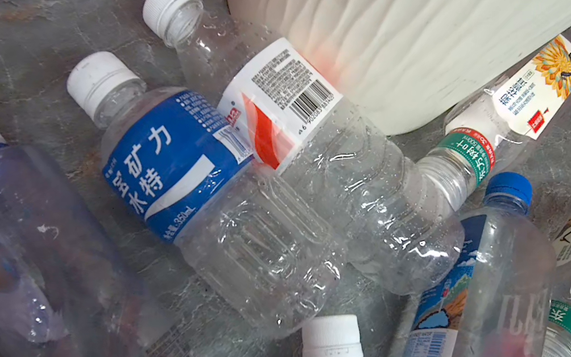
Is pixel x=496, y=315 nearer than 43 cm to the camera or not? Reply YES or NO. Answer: YES
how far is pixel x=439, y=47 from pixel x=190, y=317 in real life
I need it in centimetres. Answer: 19.3
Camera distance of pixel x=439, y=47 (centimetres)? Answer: 20.0
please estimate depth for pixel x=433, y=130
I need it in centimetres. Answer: 32.4
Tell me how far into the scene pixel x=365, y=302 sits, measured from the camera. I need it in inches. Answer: 9.9
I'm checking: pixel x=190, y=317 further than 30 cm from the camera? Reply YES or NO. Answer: NO
